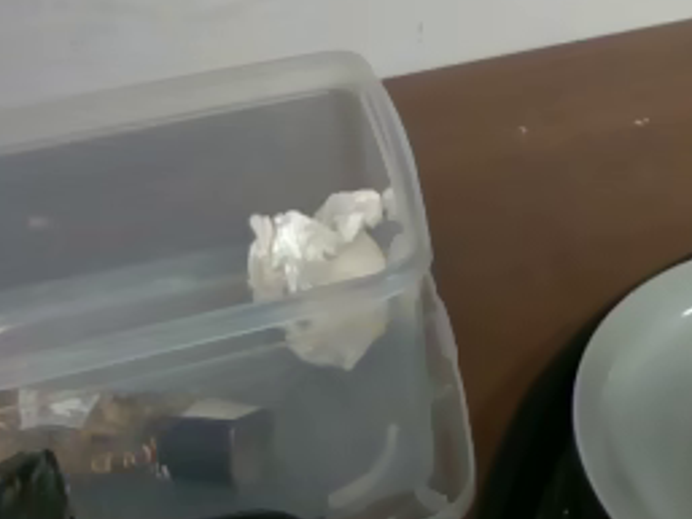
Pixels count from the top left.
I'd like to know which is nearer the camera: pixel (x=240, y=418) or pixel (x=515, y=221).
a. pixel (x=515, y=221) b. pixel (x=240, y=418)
b

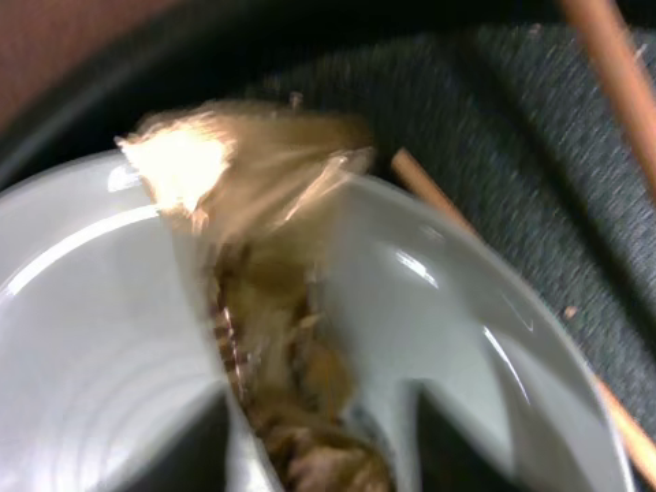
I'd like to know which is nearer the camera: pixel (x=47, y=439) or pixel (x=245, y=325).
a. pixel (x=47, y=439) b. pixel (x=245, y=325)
b

